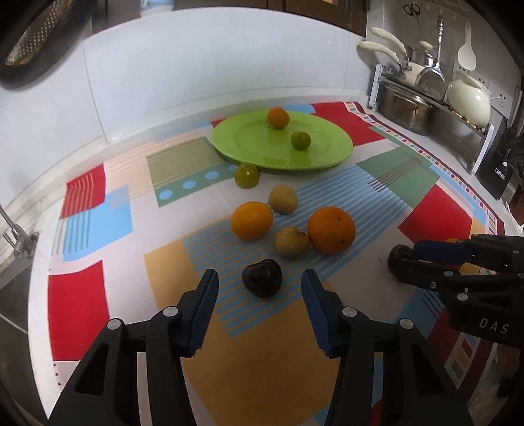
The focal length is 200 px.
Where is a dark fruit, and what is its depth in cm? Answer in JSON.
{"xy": [262, 277], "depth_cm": 13.2}
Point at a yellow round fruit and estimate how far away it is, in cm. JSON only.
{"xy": [252, 219], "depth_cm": 16.1}
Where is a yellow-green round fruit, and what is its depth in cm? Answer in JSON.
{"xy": [301, 141], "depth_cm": 26.6}
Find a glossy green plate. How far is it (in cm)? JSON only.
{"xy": [244, 138], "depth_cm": 29.8}
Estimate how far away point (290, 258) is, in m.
0.158
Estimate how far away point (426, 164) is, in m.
0.294
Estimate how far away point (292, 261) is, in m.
0.163
